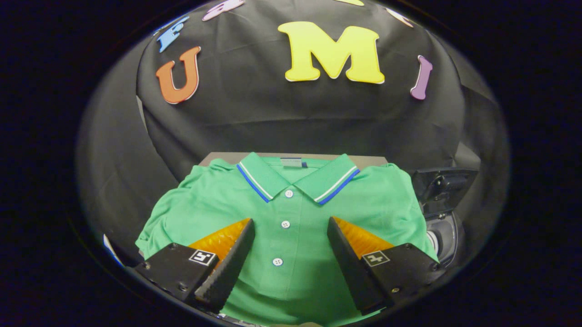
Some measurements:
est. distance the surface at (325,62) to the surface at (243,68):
31.4 cm
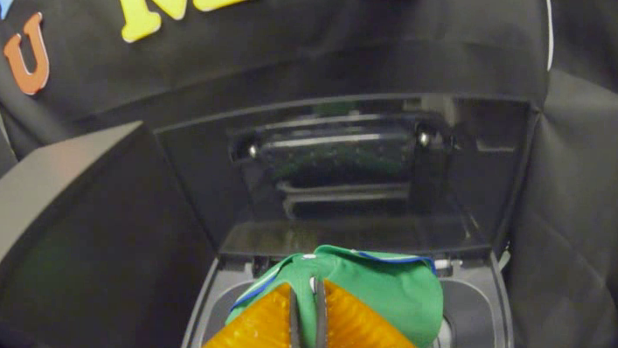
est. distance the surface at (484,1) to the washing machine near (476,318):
63.0 cm
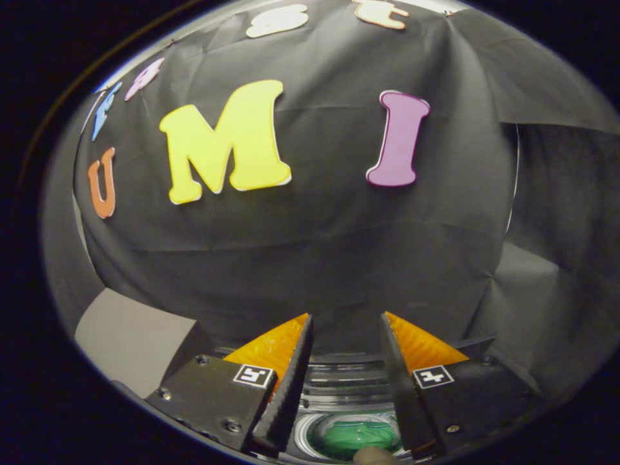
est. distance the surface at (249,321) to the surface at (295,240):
35.2 cm
